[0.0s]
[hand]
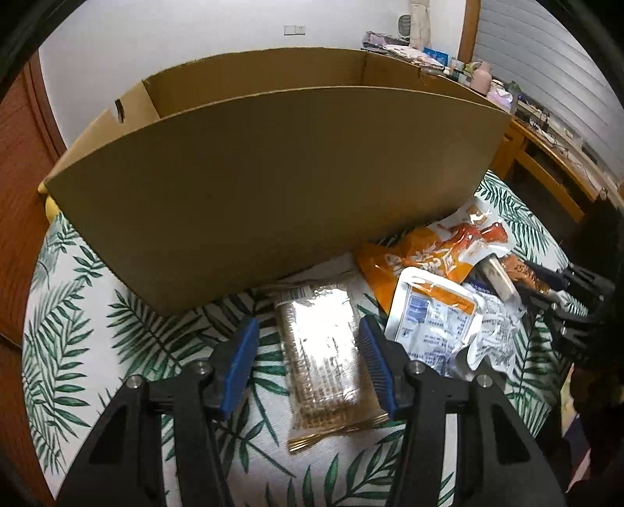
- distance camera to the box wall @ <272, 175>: 94mm
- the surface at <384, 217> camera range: 161mm
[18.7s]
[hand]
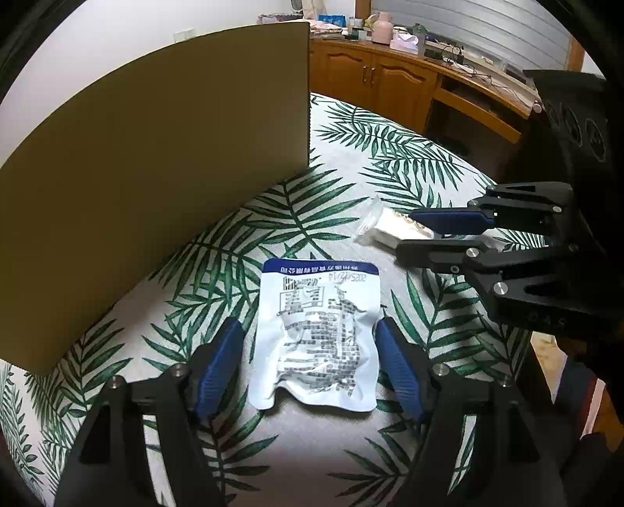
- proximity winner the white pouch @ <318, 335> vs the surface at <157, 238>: the white pouch @ <318, 335>
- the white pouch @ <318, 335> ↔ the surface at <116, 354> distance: 131mm
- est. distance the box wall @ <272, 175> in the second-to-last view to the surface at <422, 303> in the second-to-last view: 114mm
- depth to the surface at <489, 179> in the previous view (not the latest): 274mm
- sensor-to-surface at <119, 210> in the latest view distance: 95mm
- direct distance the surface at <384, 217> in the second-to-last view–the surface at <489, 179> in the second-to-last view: 265mm
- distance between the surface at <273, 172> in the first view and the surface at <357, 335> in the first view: 99mm
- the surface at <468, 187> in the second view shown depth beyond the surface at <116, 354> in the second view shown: 87mm
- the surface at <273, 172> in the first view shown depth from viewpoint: 93mm
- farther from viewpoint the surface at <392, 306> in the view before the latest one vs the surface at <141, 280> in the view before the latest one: the surface at <392, 306> in the view before the latest one
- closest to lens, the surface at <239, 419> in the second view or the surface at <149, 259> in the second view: the surface at <239, 419> in the second view
